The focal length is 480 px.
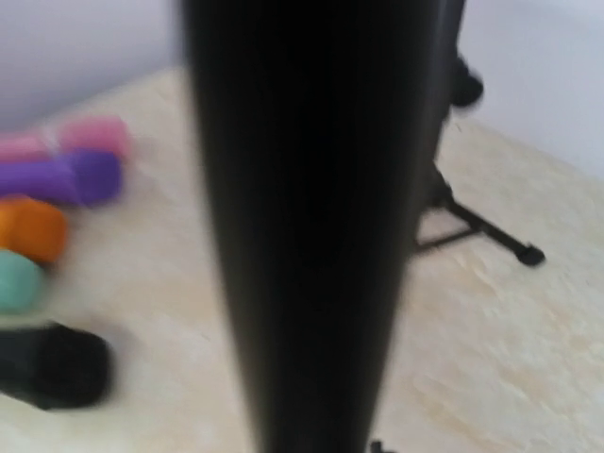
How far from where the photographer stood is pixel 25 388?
0.735 feet

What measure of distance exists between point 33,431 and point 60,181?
0.195 meters

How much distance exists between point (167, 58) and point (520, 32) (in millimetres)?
456

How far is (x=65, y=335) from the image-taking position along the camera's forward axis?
0.245 m

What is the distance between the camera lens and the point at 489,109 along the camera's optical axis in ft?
1.623

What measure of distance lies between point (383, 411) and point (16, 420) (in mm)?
215

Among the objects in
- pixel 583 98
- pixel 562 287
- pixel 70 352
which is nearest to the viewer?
pixel 70 352

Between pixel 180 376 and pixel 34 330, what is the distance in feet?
0.291

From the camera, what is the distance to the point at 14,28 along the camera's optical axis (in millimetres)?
462

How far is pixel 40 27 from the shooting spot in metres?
0.484

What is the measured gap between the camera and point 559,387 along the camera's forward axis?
27.3 cm

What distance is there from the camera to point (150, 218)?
0.381m

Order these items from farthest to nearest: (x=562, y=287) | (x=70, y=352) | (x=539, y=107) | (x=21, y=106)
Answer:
1. (x=21, y=106)
2. (x=539, y=107)
3. (x=562, y=287)
4. (x=70, y=352)

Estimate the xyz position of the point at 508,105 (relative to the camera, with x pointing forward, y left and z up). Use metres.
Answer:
(0.476, -0.222, 0.128)

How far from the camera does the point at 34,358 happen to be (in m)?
0.228

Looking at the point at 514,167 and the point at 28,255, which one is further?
the point at 514,167

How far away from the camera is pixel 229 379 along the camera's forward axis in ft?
0.910

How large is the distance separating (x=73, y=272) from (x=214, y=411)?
0.512 ft

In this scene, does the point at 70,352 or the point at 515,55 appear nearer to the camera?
the point at 70,352

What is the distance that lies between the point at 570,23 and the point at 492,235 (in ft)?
0.762

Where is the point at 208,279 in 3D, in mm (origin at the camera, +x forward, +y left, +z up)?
(334, 63, -37)

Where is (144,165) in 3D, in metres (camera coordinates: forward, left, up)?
(0.434, 0.142, 0.057)

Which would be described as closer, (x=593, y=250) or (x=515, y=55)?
(x=593, y=250)
